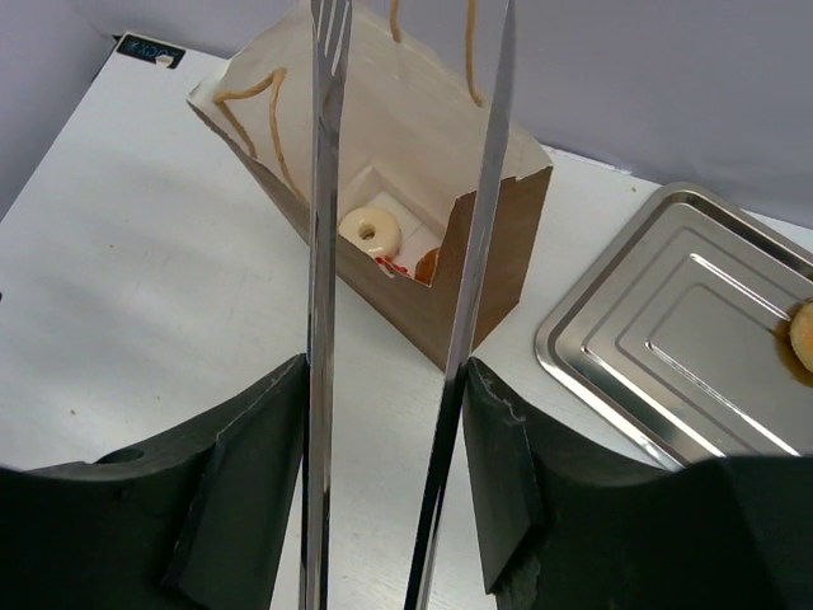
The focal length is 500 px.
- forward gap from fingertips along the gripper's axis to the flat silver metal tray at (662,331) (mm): 219
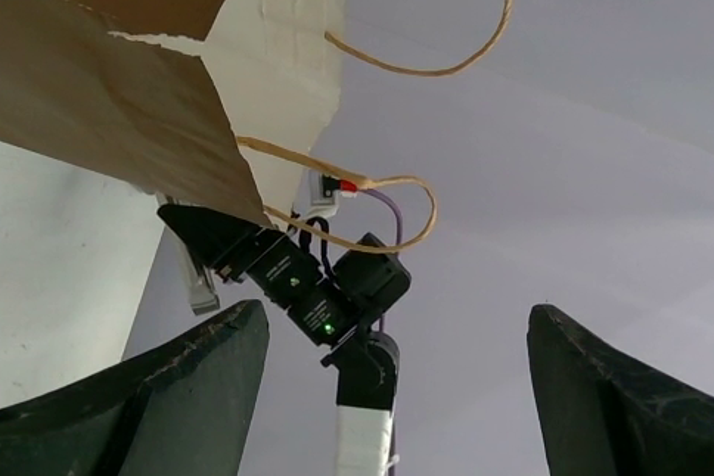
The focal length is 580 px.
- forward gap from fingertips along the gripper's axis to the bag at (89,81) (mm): 102
